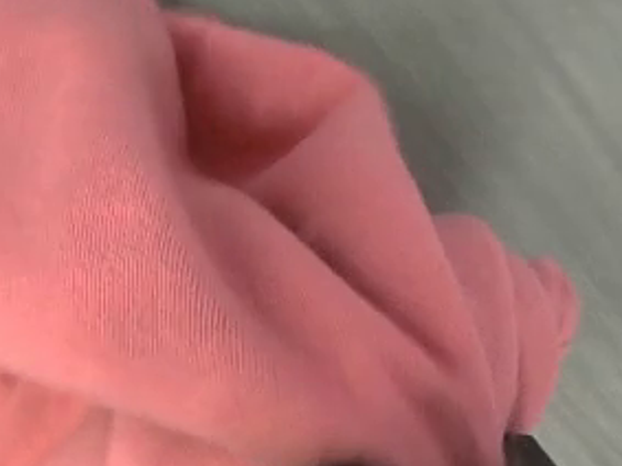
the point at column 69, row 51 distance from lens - 17.4 centimeters
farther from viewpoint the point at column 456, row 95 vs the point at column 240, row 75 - the point at column 456, row 95
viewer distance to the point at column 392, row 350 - 13.3 centimeters
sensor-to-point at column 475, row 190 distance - 27.2 centimeters
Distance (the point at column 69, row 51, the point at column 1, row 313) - 5.4 centimeters
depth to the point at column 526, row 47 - 26.7 centimeters
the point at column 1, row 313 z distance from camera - 14.5 centimeters
